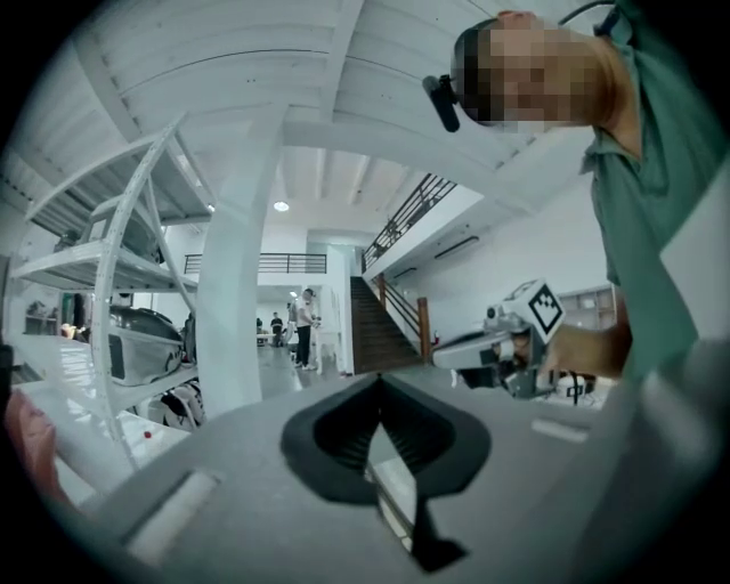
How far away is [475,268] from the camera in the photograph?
136.02 inches

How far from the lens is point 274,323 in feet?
17.803

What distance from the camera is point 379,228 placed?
23.355 ft

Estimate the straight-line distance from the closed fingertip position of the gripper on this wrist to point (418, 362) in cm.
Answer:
360.2

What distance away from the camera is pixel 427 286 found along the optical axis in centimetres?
499.2

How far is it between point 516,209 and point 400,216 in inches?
113.83

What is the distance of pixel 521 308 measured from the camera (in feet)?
0.590

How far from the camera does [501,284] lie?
287.5 cm

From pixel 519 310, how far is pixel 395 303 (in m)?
4.916

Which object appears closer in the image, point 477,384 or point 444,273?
point 477,384

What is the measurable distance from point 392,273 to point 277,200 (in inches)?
206.04

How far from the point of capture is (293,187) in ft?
18.400

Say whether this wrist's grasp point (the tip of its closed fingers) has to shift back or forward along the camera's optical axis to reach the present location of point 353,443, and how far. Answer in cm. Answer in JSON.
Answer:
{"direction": "back", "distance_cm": 3.5}

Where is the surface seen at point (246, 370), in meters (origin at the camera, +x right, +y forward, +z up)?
(-0.589, 0.666, -0.370)

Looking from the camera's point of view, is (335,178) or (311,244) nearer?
(335,178)

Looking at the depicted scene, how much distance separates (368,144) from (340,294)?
2.416 meters

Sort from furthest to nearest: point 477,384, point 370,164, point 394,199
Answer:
point 394,199
point 370,164
point 477,384

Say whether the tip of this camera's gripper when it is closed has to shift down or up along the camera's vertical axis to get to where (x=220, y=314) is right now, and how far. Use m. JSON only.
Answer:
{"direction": "down", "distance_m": 0.045}

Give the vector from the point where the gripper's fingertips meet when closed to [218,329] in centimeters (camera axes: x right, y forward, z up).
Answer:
(-67.9, 48.8, -10.9)

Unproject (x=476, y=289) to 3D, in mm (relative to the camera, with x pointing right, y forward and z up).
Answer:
(2301, 3449, 63)

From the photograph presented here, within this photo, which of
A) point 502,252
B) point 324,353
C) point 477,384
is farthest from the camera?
point 324,353

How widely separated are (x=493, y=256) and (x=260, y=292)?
6.994m

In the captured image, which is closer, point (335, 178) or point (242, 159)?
point (242, 159)

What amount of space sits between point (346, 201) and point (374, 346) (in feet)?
20.047

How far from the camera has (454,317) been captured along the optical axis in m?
4.050

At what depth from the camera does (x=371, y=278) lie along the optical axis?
20.413ft

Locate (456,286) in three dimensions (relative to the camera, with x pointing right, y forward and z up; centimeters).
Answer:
(209.2, 397.2, 12.7)
